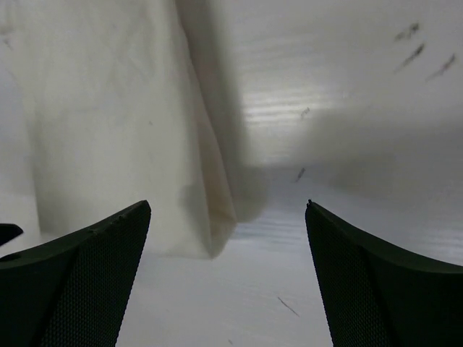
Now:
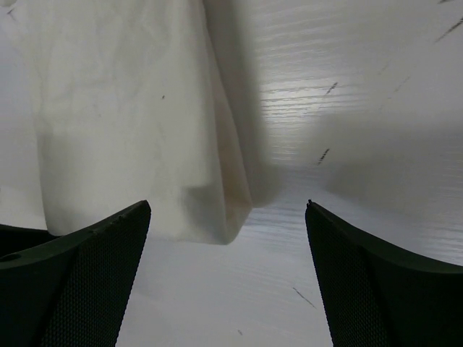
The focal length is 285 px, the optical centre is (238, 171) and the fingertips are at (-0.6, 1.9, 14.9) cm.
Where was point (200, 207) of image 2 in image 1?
[189, 224]
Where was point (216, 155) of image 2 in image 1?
[200, 175]
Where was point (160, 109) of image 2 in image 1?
[148, 133]
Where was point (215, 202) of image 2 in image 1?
[201, 217]
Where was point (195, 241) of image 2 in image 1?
[183, 256]
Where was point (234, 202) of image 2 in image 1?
[220, 218]
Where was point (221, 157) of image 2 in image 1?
[205, 177]
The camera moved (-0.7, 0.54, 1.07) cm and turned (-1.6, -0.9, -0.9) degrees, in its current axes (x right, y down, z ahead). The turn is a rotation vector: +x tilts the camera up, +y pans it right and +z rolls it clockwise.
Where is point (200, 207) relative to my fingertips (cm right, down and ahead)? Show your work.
Match in image 1: (189, 224)
Lens distortion: small
Without the rotation = (189, 224) rotated by (1.6, 0.9, 0.9) degrees = (193, 215)
Disparity in y = 215 - 207 = 8 px, too small to triangulate
Estimated depth ~ 16.2 cm
Right of the camera = (x - centre x) * depth / focal length = (200 - 238) * 16.2 / 285 = -2.2 cm
Down from the camera = (y - centre y) * depth / focal length = (207 - 171) * 16.2 / 285 = 2.0 cm
From the fingertips = (right, down, depth) - fingertips = (-2.2, 2.0, 16.2) - (-0.6, 1.9, 14.9) = (-1.6, 0.1, 1.3) cm
Would closing now pinch that exact spot? maybe
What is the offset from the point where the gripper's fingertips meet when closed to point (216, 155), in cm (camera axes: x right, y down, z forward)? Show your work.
Match in image 1: (200, 175)
Lens distortion: small
Without the rotation = (200, 175) rotated by (1.6, 0.9, 0.9) degrees = (205, 166)
Disparity in x = 205 - 216 = -11 px
Pixels from centre = 205 - 238 = -33 px
Depth = (focal length * move right - pixels from centre * move ahead) / disparity = (285 * (-0.7) - (-33) * 1.07) / (-11) = (-199.5 - (-35.31)) / (-11) = -164.19 / (-11) = 14.9 cm
Right of the camera = (x - centre x) * depth / focal length = (216 - 238) * 14.9 / 285 = -1.2 cm
Down from the camera = (y - centre y) * depth / focal length = (155 - 171) * 14.9 / 285 = -0.8 cm
From the fingertips = (right, down, depth) - fingertips = (-1.2, -0.8, 14.9) - (-0.6, 1.9, 14.9) = (-0.6, -2.7, 0.0) cm
Would closing now pinch that exact spot? no
